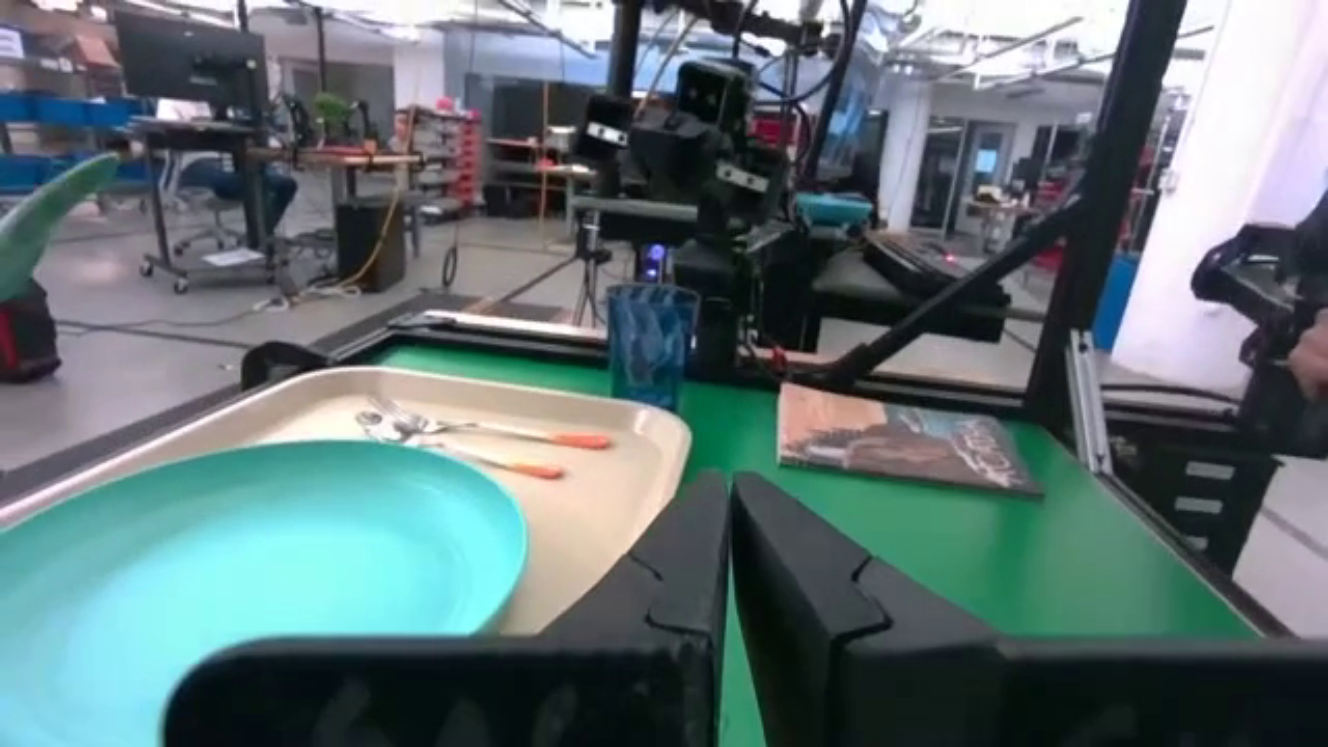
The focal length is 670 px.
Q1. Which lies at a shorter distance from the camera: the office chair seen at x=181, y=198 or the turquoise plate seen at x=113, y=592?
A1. the turquoise plate

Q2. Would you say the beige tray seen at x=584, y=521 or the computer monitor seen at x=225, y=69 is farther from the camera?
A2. the computer monitor

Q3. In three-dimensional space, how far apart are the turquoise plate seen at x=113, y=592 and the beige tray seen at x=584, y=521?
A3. 25.3 centimeters

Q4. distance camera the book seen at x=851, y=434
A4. 61.7 centimeters

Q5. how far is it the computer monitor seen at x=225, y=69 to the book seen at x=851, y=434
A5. 488.0 centimeters

